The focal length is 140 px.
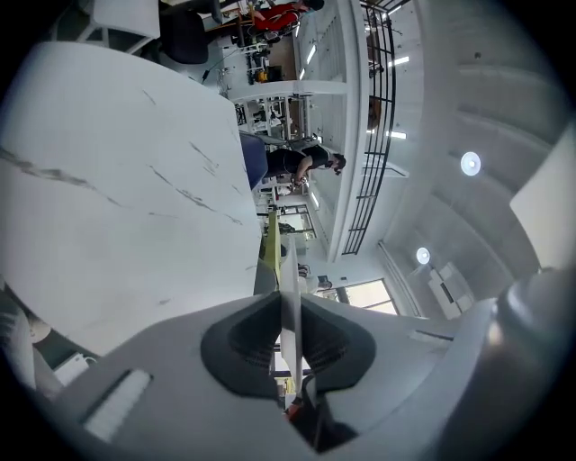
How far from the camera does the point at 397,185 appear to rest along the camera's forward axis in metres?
3.530

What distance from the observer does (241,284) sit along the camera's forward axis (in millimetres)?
414

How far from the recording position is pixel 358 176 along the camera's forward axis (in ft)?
9.876

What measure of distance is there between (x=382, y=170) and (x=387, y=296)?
4.355 meters

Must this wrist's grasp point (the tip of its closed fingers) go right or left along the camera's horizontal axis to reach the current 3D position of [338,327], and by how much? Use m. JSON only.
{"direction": "right", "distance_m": 0.018}

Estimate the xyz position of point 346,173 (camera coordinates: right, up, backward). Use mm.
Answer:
(1441, 1318, -3032)

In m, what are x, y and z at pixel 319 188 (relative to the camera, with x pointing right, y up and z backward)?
(1.242, 1.495, -5.045)

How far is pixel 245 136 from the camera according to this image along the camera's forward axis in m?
0.699

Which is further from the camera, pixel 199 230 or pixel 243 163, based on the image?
pixel 243 163

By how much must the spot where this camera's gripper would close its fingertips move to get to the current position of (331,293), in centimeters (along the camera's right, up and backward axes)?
(154.6, -229.5, -429.8)

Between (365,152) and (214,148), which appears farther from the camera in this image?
(365,152)

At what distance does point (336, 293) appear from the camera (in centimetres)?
441.4

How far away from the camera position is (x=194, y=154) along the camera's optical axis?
0.733 ft

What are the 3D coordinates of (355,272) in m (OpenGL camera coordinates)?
(2.551, -1.700, -4.715)

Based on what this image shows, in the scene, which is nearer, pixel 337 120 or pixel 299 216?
pixel 337 120

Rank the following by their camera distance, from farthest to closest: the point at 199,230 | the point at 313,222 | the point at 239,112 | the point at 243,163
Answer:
the point at 313,222 → the point at 239,112 → the point at 243,163 → the point at 199,230

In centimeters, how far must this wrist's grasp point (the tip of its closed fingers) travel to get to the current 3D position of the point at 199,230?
22.6

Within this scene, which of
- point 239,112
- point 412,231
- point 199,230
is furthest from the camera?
point 412,231

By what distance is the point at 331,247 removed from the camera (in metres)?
4.714

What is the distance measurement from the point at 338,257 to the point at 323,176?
3.099 meters

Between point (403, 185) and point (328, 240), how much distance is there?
3270mm

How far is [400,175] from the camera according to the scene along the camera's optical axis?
348.0 cm

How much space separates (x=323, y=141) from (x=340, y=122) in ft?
4.982

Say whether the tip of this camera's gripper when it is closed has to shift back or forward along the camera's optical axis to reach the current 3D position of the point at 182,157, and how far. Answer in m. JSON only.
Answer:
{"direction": "forward", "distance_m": 0.078}

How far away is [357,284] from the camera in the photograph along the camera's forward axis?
14.702 ft

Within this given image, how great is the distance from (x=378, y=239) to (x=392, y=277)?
162.5 cm
